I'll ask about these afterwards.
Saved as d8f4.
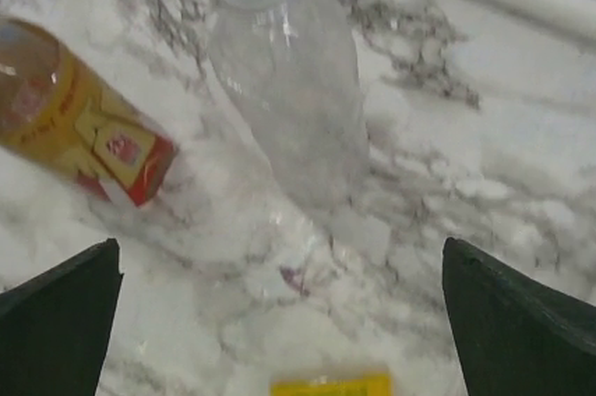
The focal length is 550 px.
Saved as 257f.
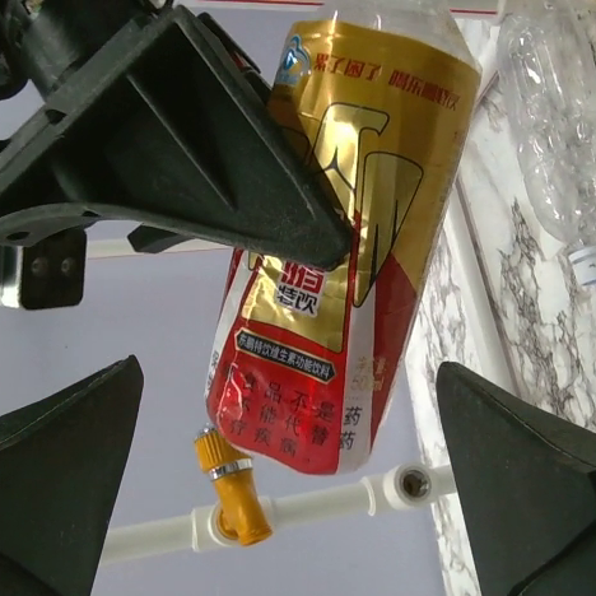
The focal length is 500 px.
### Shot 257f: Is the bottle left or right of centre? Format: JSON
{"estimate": "right"}

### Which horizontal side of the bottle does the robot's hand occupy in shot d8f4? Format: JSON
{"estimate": "right"}

